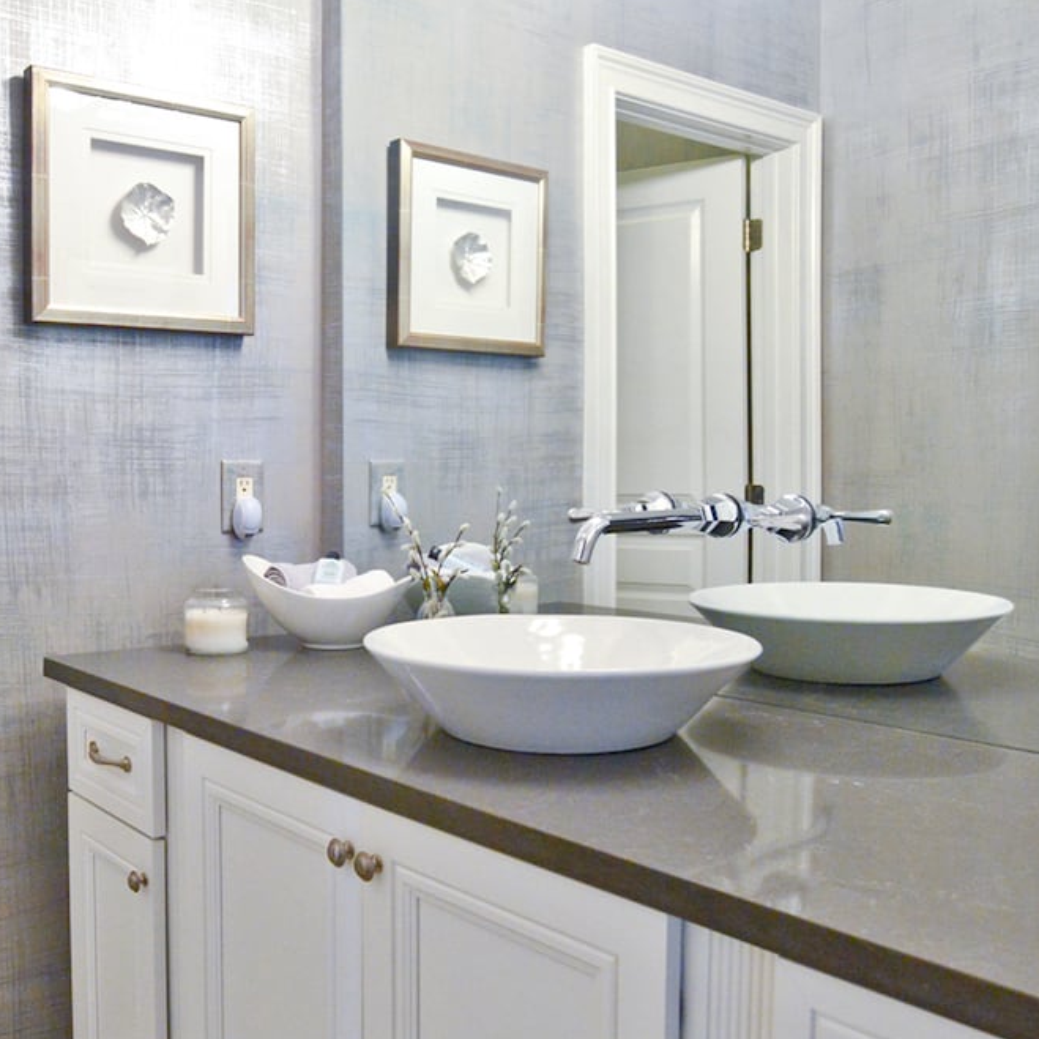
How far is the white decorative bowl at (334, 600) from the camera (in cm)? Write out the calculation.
Edge pixels: (243, 567), (407, 586)
Actual size: about 24.8 cm
Size in the image = sqrt((407 - 243)^2 + (586 - 567)^2) = 165 px
Focal length: about 1230 px
Distance = focal length * actual size / size in the image = 1230 * 24.8 / 165 = 184.9 cm
